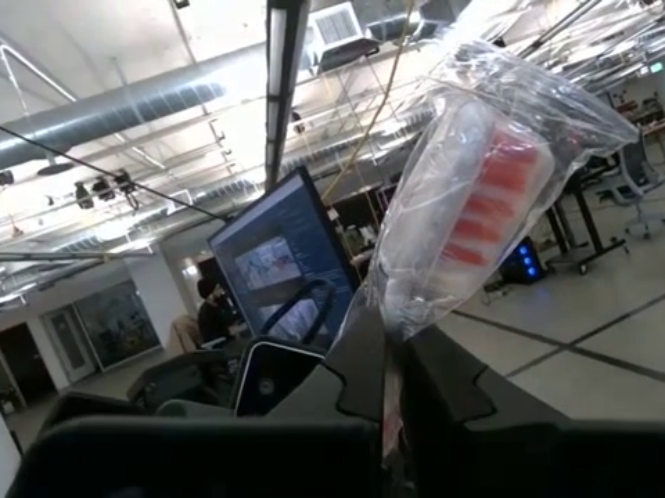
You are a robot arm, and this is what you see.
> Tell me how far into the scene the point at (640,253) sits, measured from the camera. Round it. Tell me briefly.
13ft or so.
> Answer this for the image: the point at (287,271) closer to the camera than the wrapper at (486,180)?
no
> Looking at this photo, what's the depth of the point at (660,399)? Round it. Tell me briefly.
Around 7ft.
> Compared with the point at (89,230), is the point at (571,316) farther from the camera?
no
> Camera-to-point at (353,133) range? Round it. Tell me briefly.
18ft or so.
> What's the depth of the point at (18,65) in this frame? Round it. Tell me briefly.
About 10ft.
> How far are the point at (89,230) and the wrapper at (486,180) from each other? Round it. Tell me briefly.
19ft
